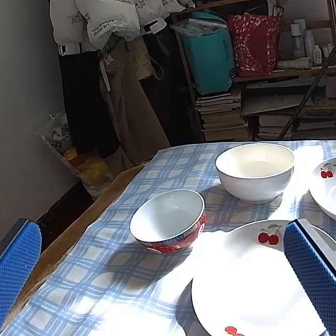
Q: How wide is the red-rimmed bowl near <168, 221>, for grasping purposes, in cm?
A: 11.2 cm
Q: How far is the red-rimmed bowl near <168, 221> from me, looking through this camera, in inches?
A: 17.4 in
